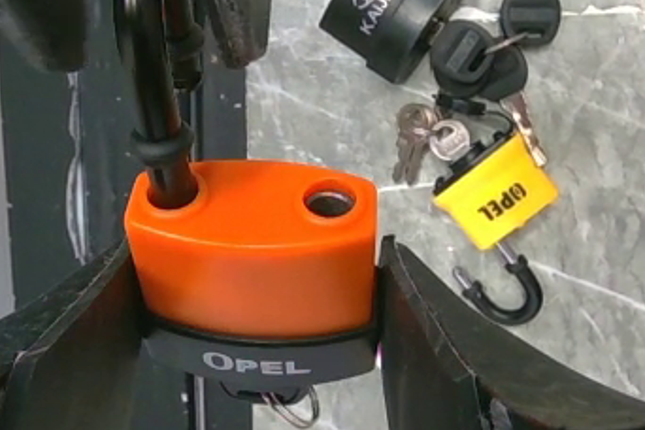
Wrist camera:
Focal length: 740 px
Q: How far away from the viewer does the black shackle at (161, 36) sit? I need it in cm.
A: 10.3 centimetres
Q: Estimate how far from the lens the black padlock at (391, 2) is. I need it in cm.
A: 33.8 centimetres
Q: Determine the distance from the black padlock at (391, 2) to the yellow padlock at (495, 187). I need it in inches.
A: 3.8 inches
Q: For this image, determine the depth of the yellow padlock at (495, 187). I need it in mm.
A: 329 millimetres
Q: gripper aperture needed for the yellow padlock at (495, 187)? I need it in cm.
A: 4.3 centimetres
